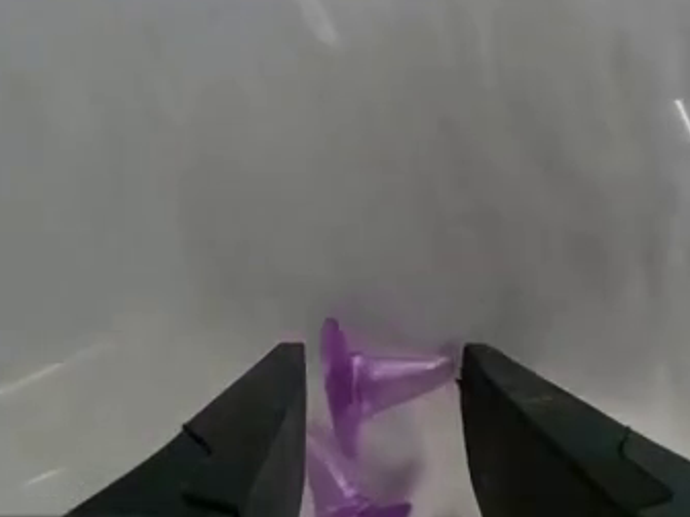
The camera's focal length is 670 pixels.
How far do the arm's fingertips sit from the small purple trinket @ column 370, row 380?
About 0.6 cm

